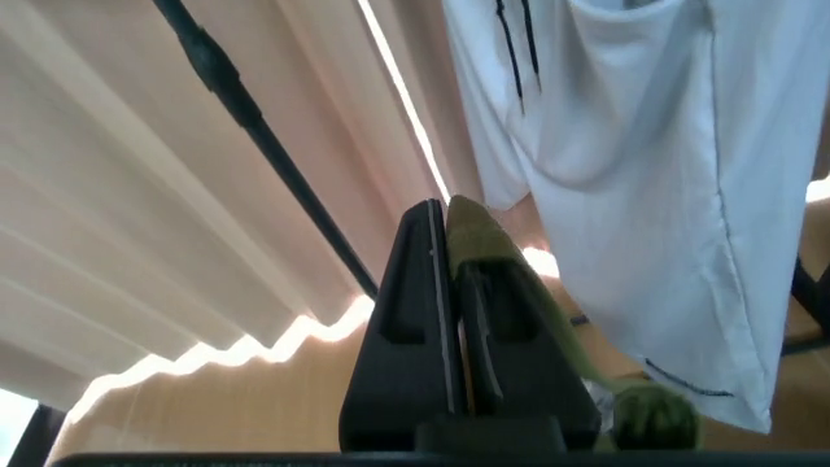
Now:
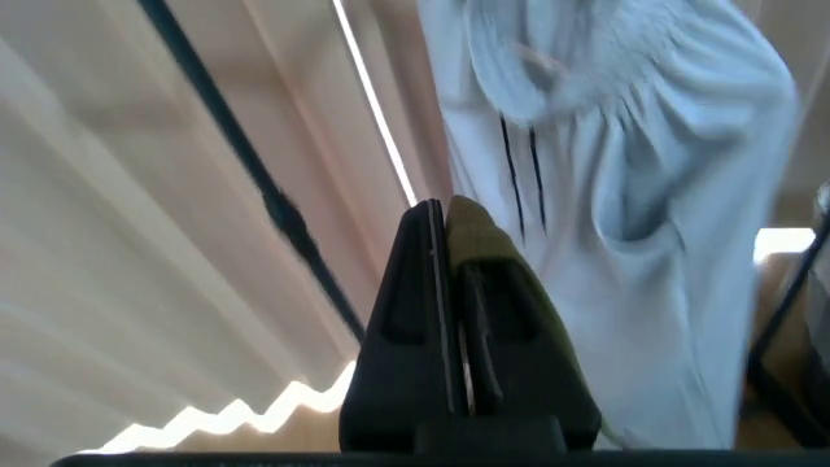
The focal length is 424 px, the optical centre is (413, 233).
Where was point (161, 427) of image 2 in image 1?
[174, 360]
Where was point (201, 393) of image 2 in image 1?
[209, 327]
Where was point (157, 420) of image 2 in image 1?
[170, 353]
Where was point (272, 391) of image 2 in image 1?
[280, 324]
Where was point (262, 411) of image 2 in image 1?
[271, 345]
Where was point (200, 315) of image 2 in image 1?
[189, 235]
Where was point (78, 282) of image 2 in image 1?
[58, 193]
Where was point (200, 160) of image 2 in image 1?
[147, 33]
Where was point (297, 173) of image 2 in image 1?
[263, 53]
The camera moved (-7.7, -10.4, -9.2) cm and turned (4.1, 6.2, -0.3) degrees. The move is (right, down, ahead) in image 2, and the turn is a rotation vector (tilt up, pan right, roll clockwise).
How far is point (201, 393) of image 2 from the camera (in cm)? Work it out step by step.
Match in image 1: (209, 327)
Lens distortion: small
Without the rotation = (209, 327) rotated by (-4.1, -6.2, 0.3) degrees = (144, 365)
Shift in x = 144 - 201 = -57 px
Pixels from centre = 144 - 413 = -269 px
Depth = (focal length * move right - pixels from centre * move ahead) / shift = (424 * (-7.7) - (-269) * (-9.2)) / (-57) = (-3264.8 - 2474.8) / (-57) = -5739.6 / (-57) = 100.7 cm
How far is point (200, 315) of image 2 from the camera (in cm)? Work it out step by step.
Match in image 1: (189, 235)
Lens distortion: small
Without the rotation = (189, 235) rotated by (-4.1, -6.2, 0.3) degrees = (126, 265)
Shift in x = 126 - 200 = -74 px
Pixels from centre = 126 - 413 = -287 px
Depth = (focal length * move right - pixels from centre * move ahead) / shift = (424 * (-7.7) - (-287) * (-9.2)) / (-74) = (-3264.8 - 2640.4) / (-74) = -5905.2 / (-74) = 79.8 cm
